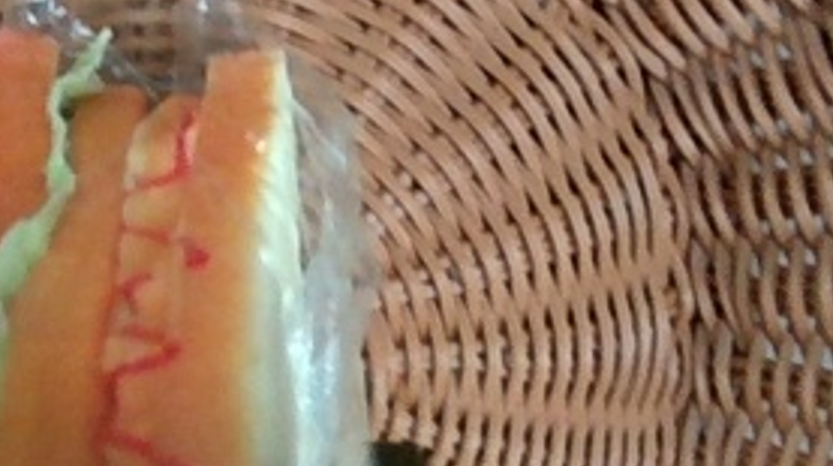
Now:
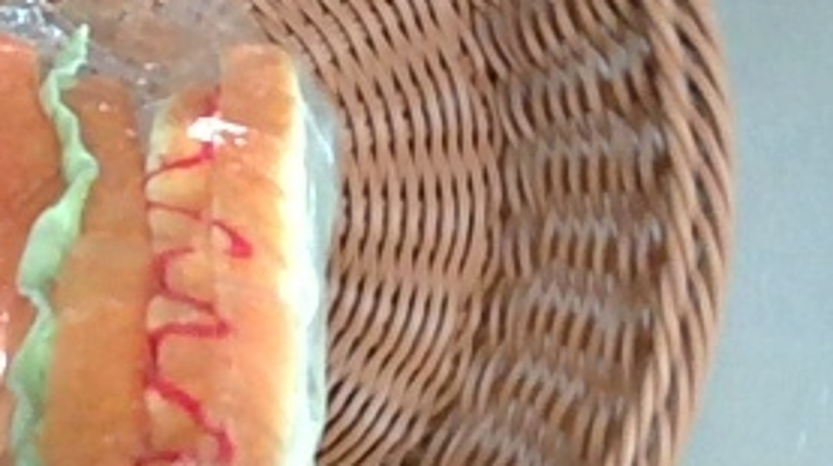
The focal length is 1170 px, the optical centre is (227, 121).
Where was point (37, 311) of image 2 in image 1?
moved
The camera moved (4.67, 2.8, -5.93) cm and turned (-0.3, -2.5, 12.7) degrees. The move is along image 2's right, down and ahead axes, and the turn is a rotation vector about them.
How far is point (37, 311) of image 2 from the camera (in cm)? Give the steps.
Same point in image 1: it moved, so can't triangulate
Depth by eye ≈ 14.2 cm
